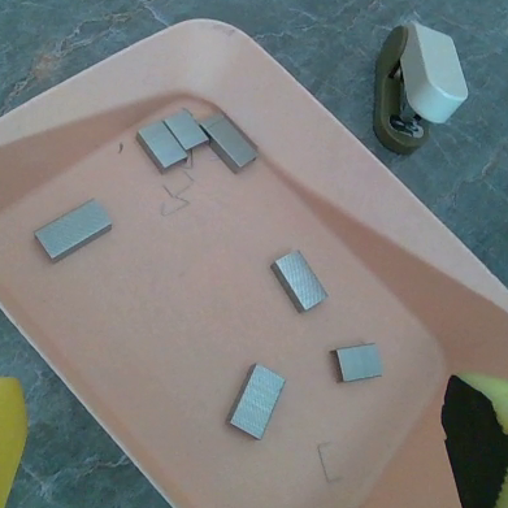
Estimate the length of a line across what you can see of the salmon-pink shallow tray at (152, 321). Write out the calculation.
True span ≈ 13.4 cm
Opposite edges: (103, 425), (390, 173)
Span in pixels = √((390 - 103)² + (425 - 173)²) = 382 px
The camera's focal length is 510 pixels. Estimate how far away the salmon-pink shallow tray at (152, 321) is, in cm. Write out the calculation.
Distance = focal length × true span / span in pixels = 510 × 13.4 / 382 = 17.9 cm
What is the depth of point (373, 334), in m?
0.208
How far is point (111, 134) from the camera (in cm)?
20.9
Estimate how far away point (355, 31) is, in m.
0.285
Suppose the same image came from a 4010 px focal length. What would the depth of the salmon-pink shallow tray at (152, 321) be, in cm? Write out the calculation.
Distance = focal length × true span / span in pixels = 4010 × 13.4 / 382 = 140.7 cm
